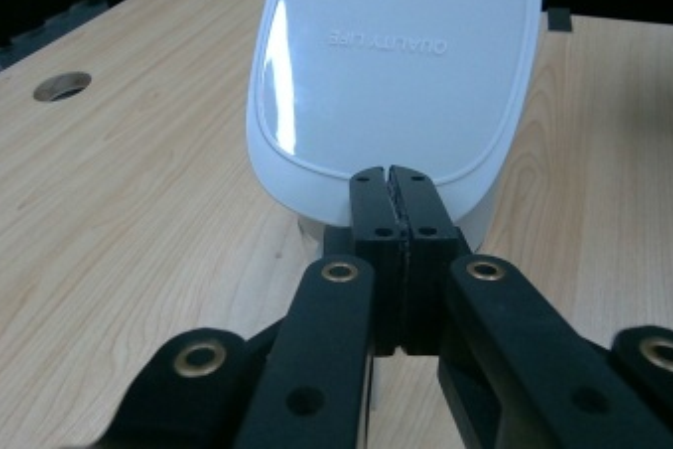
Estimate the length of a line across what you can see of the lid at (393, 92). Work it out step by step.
Actual span ≈ 9.6 cm
Opposite edges: (250, 71), (521, 112)
Span in pixels = √((521 - 250)² + (112 - 71)²) = 274 px
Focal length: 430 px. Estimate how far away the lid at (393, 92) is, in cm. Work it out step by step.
Distance from the camera = focal length × actual span / span in pixels = 430 × 9.6 / 274 = 15.1 cm
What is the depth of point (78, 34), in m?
0.461
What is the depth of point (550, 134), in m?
0.297
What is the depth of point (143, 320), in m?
0.220
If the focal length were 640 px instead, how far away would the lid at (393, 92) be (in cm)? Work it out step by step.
Distance from the camera = focal length × actual span / span in pixels = 640 × 9.6 / 274 = 22.4 cm
